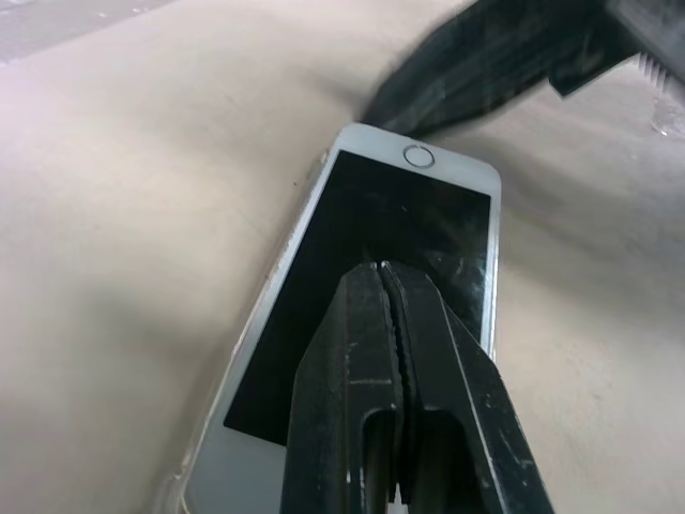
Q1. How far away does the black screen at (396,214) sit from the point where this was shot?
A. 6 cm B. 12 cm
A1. B

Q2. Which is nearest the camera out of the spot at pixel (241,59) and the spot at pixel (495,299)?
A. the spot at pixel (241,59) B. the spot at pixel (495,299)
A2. B

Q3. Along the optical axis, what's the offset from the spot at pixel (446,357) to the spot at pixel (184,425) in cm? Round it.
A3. 2 cm

